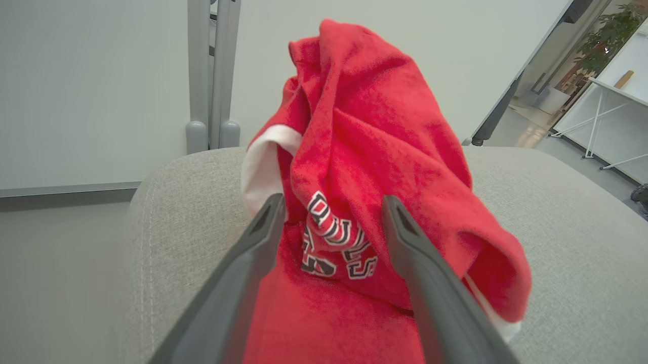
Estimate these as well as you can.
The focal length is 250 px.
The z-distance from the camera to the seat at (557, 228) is 398 mm.
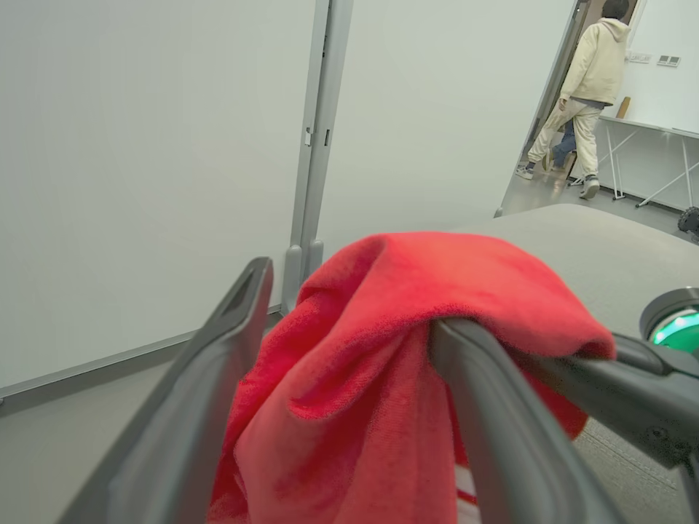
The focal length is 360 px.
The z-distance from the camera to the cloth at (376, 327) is 89 mm.
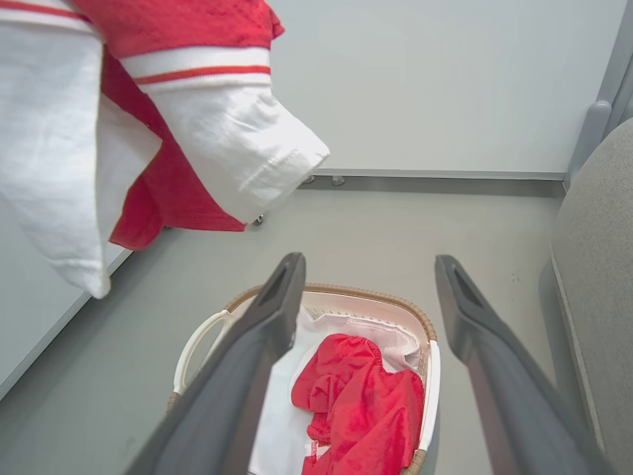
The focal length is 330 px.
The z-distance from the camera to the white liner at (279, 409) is 439 mm.
